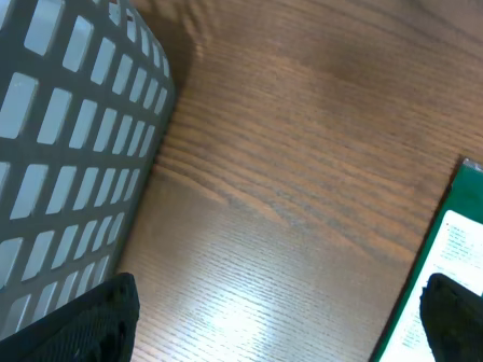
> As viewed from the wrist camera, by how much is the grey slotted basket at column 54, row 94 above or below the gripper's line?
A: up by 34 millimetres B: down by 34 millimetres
A
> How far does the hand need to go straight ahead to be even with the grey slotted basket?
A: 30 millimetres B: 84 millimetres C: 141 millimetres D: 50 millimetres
B
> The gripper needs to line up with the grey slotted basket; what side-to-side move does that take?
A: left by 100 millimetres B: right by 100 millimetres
A
